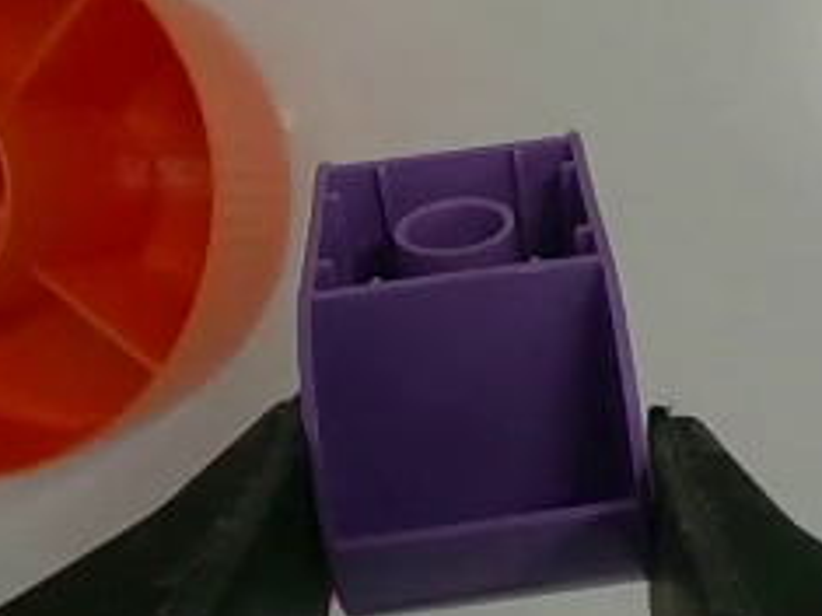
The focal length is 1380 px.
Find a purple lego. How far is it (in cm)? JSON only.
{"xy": [466, 372], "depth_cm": 13.6}
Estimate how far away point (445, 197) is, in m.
0.165
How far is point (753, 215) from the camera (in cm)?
42.4
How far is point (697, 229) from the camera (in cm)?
42.6
